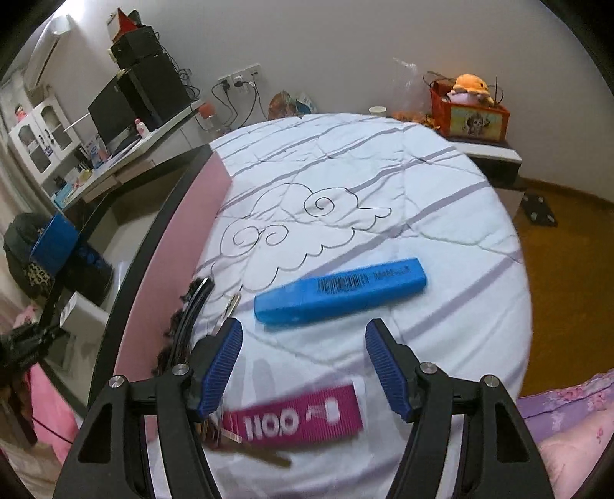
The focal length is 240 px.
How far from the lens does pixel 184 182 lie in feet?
0.62

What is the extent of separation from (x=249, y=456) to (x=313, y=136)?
0.33m

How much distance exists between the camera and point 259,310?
0.442ft

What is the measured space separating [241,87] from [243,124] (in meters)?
0.23

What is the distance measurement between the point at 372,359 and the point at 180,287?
0.15 metres

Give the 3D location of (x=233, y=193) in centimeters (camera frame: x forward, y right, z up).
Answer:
(24.7, -7.8, 7.7)

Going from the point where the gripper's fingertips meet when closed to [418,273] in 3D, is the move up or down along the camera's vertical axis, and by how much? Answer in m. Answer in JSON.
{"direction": "up", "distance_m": 0.031}

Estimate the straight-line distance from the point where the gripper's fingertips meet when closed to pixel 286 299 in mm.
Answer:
20

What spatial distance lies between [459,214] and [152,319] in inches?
9.36

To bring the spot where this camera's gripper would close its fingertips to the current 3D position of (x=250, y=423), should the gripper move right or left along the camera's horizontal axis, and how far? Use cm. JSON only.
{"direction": "left", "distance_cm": 2.9}

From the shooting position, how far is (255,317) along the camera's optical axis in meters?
0.15

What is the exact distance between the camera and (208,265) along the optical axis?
0.19 metres

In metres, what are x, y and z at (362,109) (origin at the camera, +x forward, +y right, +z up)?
(0.918, 0.278, 0.718)

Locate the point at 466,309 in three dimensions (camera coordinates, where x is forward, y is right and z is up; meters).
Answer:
(0.108, 0.091, -0.026)

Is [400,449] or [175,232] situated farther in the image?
[175,232]

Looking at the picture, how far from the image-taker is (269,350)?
13.1 centimetres

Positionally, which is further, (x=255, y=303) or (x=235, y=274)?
(x=235, y=274)

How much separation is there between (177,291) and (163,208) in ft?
0.23

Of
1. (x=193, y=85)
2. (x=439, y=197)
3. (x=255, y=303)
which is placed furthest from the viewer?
(x=193, y=85)

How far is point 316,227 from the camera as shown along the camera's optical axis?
0.590 ft

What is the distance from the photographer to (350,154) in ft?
0.75

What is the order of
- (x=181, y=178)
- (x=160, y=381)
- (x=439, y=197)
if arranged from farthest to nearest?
(x=181, y=178)
(x=439, y=197)
(x=160, y=381)

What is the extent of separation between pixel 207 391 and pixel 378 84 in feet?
3.79

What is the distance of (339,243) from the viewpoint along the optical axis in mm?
164

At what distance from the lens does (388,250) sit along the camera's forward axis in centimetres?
14.8

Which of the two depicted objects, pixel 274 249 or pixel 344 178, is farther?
pixel 344 178

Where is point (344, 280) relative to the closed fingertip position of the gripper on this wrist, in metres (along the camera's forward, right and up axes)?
(0.003, 0.022, 0.027)
